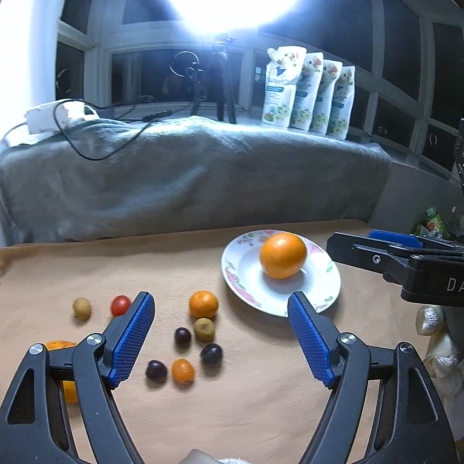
camera to the mandarin at (203,304) distance pls
[millimeters] A rough figure will do.
249 mm.
Would the big orange at (283,255) go between two walls 40 mm apart? True or false?
False.
Let me know the depth of the red tomato at (120,305). [millimeters] A rough figure will do.
The red tomato at (120,305) sits about 240 mm away.
